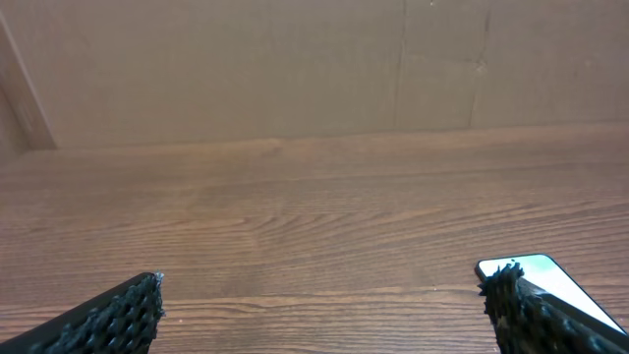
how far in front of the tool tip is the phone, along the approach
Answer in cm. Number only.
Answer:
15.2
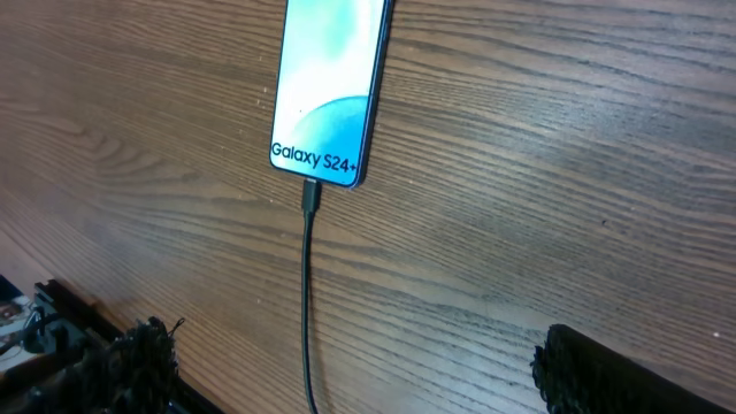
how far in front of the tool tip is the phone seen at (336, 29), along the approach
Answer in cm. Number only.
Answer:
18.0
